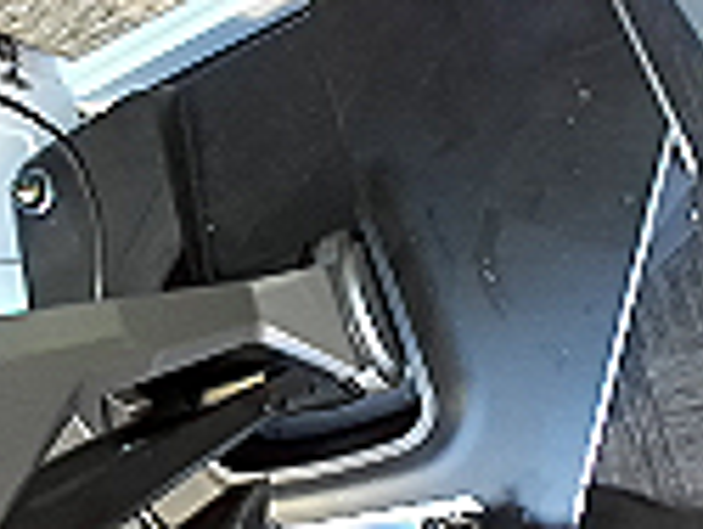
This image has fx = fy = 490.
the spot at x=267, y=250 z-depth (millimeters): 489
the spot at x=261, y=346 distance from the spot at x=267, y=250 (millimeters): 228
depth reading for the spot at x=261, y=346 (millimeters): 272
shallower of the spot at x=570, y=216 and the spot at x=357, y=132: spot at x=570, y=216
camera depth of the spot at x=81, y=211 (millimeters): 545
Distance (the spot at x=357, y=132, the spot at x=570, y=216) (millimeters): 194
